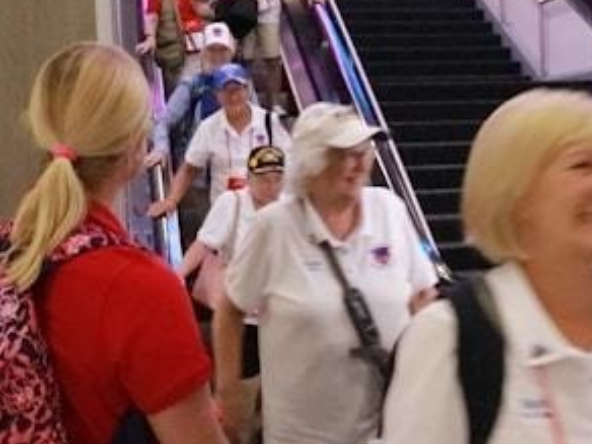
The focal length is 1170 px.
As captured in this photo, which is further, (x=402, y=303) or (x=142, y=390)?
(x=402, y=303)

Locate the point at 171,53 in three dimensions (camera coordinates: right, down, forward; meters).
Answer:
(-0.88, -1.19, 8.42)

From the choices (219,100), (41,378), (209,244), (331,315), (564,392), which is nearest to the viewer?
(564,392)

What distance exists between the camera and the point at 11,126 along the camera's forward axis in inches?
118

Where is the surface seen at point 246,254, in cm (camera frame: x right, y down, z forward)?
(-12, 8, 293)

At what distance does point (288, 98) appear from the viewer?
9.16 metres

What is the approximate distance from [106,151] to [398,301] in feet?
4.01

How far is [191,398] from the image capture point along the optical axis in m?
1.79

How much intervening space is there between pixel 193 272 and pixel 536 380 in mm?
3703

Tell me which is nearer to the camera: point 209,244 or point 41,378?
point 41,378

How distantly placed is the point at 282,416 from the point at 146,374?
1.20 m

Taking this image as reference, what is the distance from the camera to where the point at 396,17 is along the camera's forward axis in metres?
11.6

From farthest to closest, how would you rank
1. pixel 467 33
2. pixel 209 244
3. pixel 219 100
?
pixel 467 33, pixel 219 100, pixel 209 244

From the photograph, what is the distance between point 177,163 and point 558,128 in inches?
229

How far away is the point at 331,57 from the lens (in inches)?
336

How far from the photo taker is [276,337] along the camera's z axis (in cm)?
291

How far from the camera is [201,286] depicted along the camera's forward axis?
4.83 meters

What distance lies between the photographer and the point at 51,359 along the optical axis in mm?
1801

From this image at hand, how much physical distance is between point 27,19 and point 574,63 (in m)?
7.77

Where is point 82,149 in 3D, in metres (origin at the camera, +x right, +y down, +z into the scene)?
(-0.33, -0.11, 1.84)

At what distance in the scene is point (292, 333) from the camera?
2873 mm

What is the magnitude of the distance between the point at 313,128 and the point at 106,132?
1.07m

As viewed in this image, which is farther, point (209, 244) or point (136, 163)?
point (209, 244)
